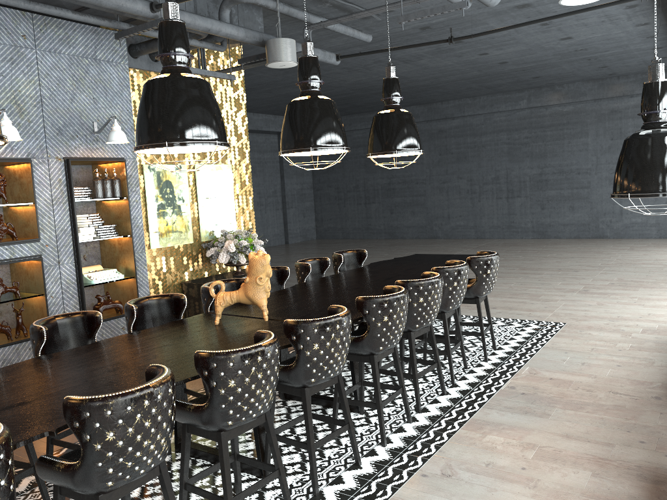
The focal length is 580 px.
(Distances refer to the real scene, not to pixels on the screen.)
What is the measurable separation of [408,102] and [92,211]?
41.2ft

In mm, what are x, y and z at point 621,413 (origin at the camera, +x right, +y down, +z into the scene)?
(2218, 1308, 4454)

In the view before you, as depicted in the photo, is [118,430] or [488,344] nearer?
[118,430]

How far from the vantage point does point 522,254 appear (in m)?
13.8

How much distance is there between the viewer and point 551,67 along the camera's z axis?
43.9 feet

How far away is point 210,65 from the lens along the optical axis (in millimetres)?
8226

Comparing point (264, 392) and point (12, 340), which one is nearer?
point (264, 392)

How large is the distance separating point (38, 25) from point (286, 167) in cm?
1428

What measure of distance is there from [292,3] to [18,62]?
3.52 metres

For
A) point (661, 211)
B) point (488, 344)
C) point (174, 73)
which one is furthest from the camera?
point (661, 211)

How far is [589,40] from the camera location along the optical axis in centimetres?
1092

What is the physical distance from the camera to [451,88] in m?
15.6

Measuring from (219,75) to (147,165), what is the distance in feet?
4.97

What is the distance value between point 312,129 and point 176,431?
254 cm

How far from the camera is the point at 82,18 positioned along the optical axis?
17.4 ft

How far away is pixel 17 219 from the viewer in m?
6.05

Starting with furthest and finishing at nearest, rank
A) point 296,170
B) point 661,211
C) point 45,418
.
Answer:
1. point 296,170
2. point 661,211
3. point 45,418

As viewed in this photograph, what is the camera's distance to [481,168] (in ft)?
58.3

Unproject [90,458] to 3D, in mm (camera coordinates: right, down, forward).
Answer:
(-976, 861, 2317)

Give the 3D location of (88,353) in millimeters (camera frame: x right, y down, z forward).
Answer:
(-1552, 690, 3656)

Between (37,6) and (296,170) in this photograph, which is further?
(296,170)

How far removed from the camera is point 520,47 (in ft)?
36.4

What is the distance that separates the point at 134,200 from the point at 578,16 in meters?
7.36
